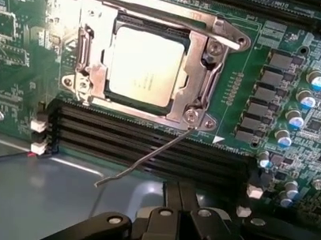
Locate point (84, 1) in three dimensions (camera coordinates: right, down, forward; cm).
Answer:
(-4.1, -6.5, 16.5)

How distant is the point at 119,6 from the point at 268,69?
0.285 ft

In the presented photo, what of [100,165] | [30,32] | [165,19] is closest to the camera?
[165,19]

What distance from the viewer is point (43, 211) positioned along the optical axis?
7.76 inches

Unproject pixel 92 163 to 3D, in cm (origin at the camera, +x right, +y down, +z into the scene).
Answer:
(-5.1, 3.2, 23.4)

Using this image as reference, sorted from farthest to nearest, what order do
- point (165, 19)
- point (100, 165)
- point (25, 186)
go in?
point (100, 165), point (25, 186), point (165, 19)

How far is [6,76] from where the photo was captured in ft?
0.684

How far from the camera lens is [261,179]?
0.210 m

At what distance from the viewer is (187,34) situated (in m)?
0.166

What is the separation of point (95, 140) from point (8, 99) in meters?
0.069

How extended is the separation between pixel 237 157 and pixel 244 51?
0.237 feet

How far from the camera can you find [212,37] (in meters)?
0.162

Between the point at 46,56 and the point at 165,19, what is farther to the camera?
the point at 46,56

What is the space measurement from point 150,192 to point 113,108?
2.74 inches

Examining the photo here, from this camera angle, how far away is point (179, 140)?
0.206 m

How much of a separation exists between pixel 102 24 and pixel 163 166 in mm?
107

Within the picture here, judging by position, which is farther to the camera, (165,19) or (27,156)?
(27,156)

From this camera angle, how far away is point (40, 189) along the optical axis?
20.9 centimetres

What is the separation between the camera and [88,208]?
0.207 meters

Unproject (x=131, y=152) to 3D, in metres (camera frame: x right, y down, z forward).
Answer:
(-0.021, 0.023, 0.221)

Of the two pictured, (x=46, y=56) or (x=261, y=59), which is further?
(x=46, y=56)

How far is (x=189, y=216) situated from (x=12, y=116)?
0.556 feet

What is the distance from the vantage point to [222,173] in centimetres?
21.5
